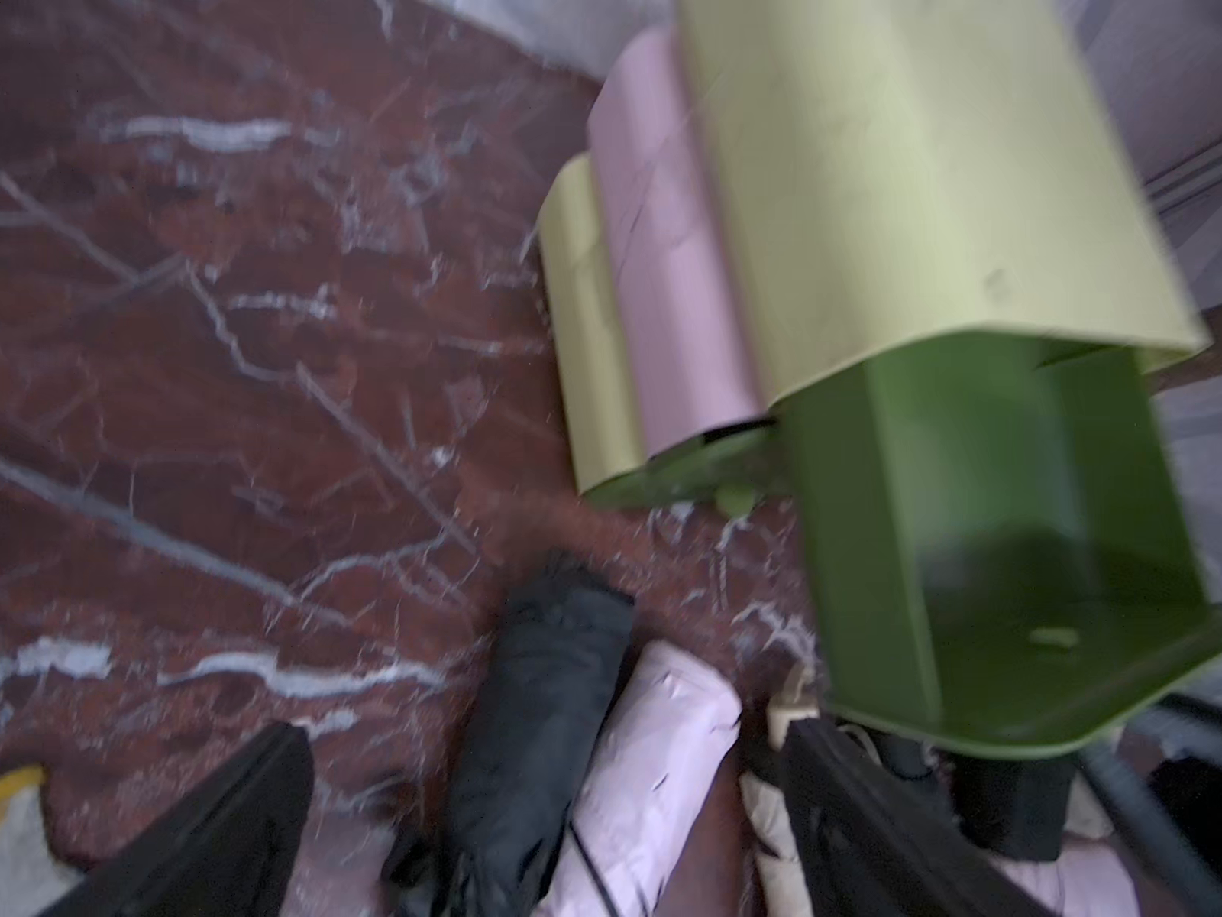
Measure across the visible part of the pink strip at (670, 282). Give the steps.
Real size ≈ 18.2 cm
Opposite edges: (619, 59), (705, 431)
Size in the image = √((705 − 619)² + (431 − 59)²) = 382 px
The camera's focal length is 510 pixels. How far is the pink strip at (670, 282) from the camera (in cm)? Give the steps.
Distance = focal length × real size / size in the image = 510 × 18.2 / 382 = 24.3 cm
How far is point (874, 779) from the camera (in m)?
0.074
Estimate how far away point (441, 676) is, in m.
0.272
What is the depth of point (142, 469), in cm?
24.5
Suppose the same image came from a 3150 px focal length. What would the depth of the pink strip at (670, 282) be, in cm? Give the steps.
Distance = focal length × real size / size in the image = 3150 × 18.2 / 382 = 150.1 cm
